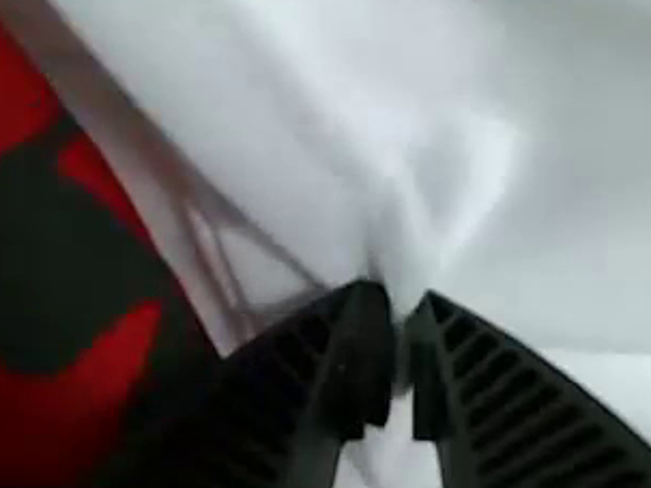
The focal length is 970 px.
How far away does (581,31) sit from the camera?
0.117 metres

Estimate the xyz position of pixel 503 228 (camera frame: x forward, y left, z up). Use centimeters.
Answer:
(13.5, -2.5, 0.2)

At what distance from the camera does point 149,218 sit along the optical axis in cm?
13.0

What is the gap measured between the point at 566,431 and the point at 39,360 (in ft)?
0.211

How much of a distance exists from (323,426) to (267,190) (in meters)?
0.032

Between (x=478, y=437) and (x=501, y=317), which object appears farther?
(x=501, y=317)

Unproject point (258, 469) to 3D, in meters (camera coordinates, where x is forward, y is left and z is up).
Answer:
(0.100, 0.006, -0.022)

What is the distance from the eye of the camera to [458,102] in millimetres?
125

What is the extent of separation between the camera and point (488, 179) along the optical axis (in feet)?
0.426

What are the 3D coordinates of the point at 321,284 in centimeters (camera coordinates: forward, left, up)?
(13.7, 0.1, -0.6)

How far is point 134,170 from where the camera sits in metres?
0.125

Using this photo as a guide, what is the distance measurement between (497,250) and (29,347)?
0.062 metres

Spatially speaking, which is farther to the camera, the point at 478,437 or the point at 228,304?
the point at 228,304

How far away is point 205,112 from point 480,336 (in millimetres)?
43

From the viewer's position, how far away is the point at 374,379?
0.406 ft

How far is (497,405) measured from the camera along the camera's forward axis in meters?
0.107

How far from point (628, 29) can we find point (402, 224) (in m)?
0.038

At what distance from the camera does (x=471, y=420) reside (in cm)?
10.4

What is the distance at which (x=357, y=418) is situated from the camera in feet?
0.410
